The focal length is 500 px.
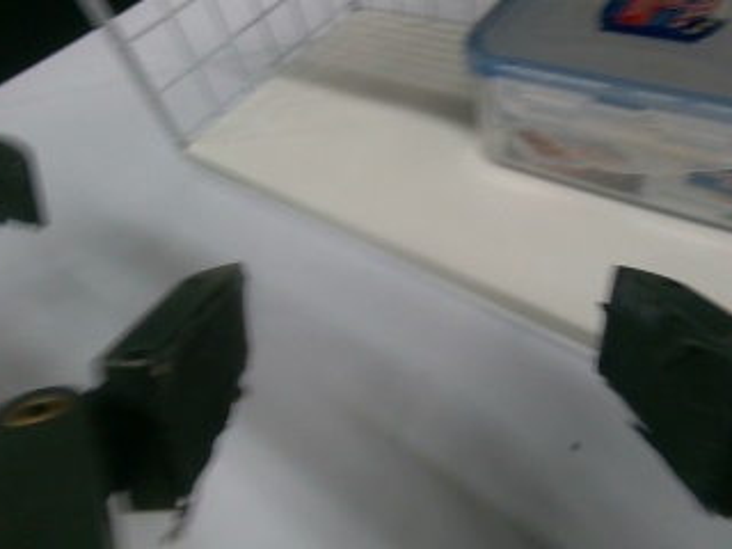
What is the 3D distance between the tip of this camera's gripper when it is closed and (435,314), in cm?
7.8

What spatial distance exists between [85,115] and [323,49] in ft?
0.555

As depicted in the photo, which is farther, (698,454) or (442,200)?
(442,200)

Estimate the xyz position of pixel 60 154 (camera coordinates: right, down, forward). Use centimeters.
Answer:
(-19.1, -7.5, 31.2)

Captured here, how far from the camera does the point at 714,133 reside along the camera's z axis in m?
0.141

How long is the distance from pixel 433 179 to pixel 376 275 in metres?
0.049

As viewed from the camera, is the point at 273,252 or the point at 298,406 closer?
the point at 298,406

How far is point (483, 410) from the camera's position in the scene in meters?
0.163

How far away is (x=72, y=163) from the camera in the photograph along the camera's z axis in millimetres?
302

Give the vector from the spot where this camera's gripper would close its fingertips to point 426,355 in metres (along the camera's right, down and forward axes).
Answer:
(0.011, 0.023, 0.067)

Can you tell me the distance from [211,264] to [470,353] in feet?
0.405

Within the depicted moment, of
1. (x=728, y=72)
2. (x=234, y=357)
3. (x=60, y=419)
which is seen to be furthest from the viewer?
(x=728, y=72)

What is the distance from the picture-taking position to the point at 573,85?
15.8 centimetres

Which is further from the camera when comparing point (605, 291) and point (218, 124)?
point (218, 124)

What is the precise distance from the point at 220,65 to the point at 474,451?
0.992 ft

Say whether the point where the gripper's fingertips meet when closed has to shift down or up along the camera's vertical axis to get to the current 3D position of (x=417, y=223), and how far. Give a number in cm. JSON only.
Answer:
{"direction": "up", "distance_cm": 2.7}

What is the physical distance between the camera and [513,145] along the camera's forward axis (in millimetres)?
194

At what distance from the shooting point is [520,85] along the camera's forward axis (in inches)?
6.66

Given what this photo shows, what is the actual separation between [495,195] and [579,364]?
7.5cm

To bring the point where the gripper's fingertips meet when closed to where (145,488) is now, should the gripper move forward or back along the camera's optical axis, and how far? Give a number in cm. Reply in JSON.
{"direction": "back", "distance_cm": 4.5}

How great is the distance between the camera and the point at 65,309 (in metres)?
0.228

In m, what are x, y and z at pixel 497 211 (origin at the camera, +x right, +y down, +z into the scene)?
(0.052, -0.025, 0.197)

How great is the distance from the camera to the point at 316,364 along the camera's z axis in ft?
0.607

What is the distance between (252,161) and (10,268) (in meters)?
0.135

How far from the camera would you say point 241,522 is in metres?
0.156

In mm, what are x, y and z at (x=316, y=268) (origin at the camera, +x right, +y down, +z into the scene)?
(-21, -2, 213)

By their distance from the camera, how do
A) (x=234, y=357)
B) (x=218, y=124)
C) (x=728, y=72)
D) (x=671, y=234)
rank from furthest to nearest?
(x=218, y=124), (x=671, y=234), (x=728, y=72), (x=234, y=357)
